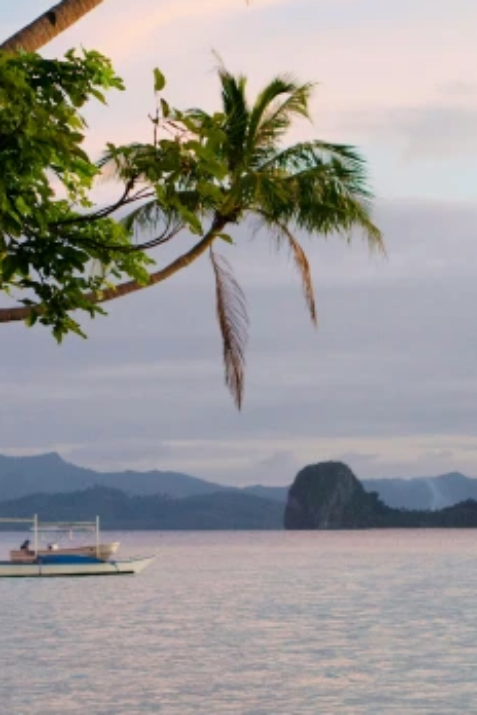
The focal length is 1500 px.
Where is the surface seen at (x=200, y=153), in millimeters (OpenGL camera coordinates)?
(-161, 864, -6306)

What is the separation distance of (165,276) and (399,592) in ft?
214

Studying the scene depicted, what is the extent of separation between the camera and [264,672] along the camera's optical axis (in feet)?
112

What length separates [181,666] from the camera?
3545cm

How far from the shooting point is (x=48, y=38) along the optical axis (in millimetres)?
9079

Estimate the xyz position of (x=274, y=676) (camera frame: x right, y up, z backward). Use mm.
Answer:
(767, -6863, -33092)

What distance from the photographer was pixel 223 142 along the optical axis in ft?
22.7

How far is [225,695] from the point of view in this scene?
29449 millimetres

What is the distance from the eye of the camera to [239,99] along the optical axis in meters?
25.0

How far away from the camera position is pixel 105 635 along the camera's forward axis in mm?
46369

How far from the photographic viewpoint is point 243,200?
66.4 feet

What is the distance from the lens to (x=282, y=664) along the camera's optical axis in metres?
36.1

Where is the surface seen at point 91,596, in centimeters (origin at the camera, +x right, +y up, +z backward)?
(-688, -1113, -7113)
